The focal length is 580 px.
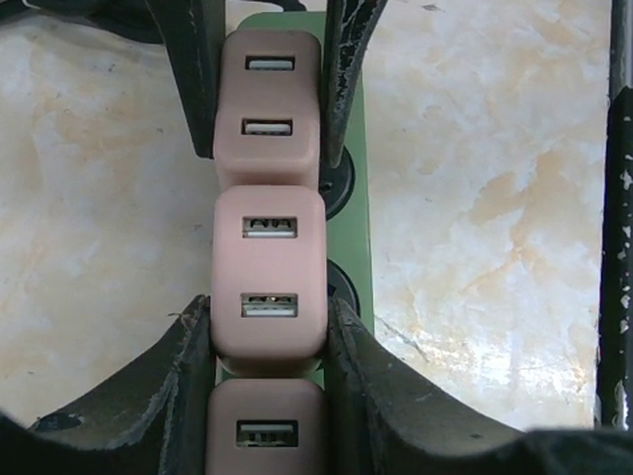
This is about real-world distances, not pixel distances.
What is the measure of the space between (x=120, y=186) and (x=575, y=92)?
20.4 centimetres

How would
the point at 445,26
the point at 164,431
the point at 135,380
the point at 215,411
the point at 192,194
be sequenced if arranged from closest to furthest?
the point at 164,431 < the point at 135,380 < the point at 215,411 < the point at 192,194 < the point at 445,26

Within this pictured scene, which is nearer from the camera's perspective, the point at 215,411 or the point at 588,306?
the point at 215,411

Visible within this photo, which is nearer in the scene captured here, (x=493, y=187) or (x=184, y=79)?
(x=184, y=79)

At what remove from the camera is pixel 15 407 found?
0.19m

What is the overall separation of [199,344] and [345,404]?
1.52 inches

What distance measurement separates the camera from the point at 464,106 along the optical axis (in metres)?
0.26

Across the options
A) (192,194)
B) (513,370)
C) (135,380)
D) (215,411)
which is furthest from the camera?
(192,194)

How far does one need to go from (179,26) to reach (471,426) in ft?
0.31

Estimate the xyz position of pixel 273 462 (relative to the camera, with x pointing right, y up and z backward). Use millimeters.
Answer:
(-9, -44, -111)

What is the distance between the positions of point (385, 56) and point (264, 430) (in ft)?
0.66

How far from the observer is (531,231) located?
0.24m

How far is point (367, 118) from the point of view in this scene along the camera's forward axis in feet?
0.84

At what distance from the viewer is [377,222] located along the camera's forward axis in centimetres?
23.4

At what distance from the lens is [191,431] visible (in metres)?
0.08

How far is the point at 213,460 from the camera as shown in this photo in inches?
4.36

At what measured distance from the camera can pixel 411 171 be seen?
0.24m

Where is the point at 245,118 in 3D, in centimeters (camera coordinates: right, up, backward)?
(-1.7, 2.9, -13.7)

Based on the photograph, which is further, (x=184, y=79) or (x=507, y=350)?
(x=507, y=350)

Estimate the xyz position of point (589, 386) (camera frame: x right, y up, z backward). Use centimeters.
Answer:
(9.6, -5.3, -21.1)

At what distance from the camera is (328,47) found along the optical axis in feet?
0.42

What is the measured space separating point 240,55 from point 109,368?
0.404ft

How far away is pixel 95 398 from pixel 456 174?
0.19m
